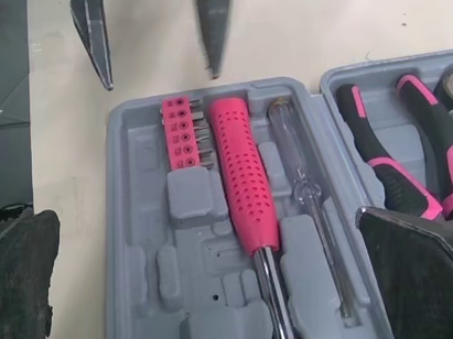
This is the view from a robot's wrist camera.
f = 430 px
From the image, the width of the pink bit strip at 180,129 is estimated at 0.017 meters.
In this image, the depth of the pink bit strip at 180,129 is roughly 0.242 meters.
